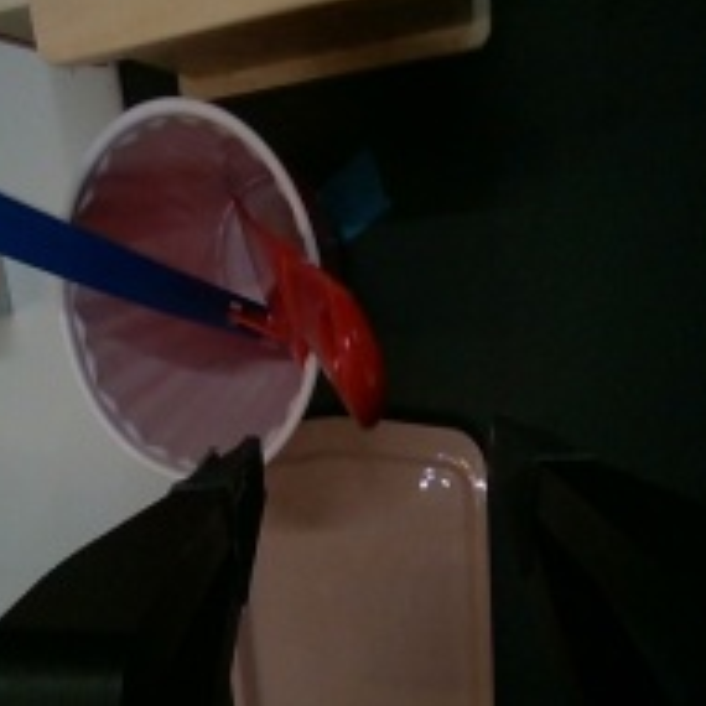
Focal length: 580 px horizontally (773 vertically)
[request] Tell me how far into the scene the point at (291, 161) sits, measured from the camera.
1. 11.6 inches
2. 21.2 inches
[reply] 1
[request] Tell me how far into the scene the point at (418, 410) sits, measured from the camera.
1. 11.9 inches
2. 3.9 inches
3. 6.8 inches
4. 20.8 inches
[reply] 1
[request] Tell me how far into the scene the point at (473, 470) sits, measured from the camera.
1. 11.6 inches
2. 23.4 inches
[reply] 1
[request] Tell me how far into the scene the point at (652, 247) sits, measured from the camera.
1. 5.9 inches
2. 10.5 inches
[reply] 2
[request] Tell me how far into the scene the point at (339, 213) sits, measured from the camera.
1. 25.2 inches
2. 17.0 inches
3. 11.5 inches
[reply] 3
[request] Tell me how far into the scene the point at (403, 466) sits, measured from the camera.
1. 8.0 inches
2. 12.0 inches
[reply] 2
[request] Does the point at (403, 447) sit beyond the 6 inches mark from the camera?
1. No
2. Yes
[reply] 2
